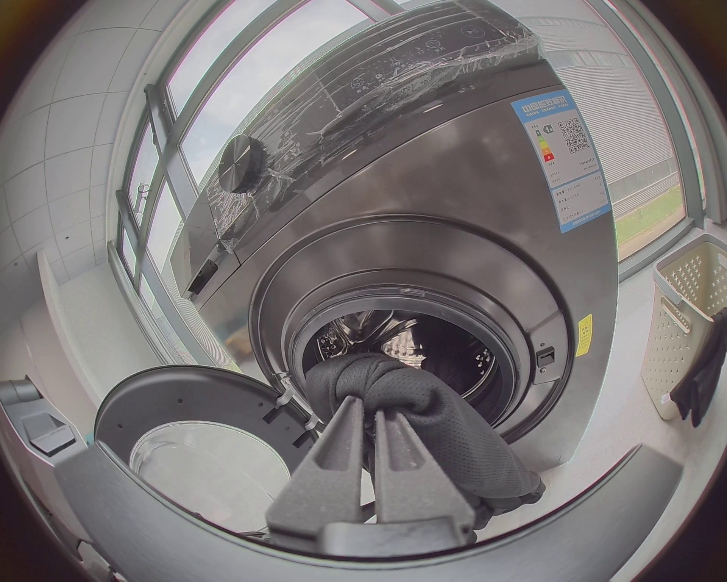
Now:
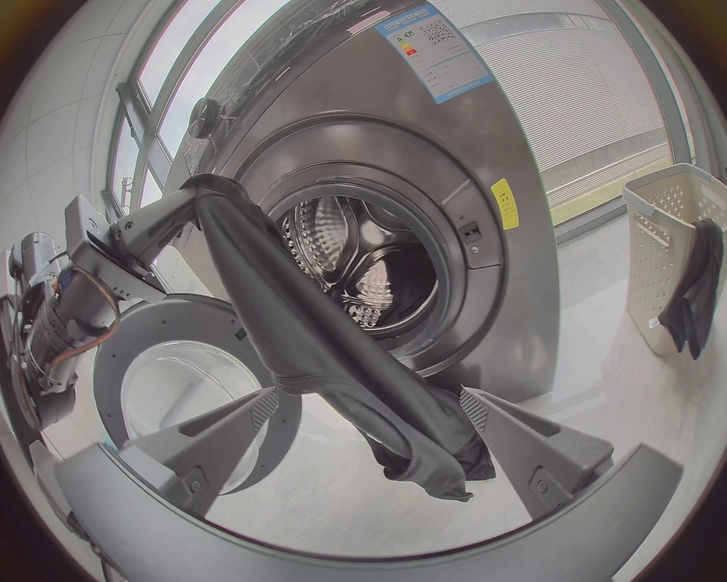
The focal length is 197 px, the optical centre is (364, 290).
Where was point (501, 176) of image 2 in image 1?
[589, 311]
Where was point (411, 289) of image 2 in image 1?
[448, 366]
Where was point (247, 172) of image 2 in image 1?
[298, 254]
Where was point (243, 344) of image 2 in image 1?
[271, 427]
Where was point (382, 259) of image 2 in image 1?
[410, 327]
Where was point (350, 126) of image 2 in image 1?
[456, 236]
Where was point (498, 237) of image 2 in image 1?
[567, 359]
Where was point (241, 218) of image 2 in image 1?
moved
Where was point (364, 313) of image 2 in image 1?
hidden
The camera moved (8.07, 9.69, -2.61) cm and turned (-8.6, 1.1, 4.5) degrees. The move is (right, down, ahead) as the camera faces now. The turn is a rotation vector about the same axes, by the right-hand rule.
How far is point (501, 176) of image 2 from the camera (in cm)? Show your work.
Same point in image 1: (589, 311)
Lens distortion: too large to triangulate
Estimated depth ≈ 15.5 cm
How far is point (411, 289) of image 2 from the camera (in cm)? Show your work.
Same point in image 1: (448, 366)
Lens distortion: too large to triangulate
Estimated depth ≈ 45.5 cm
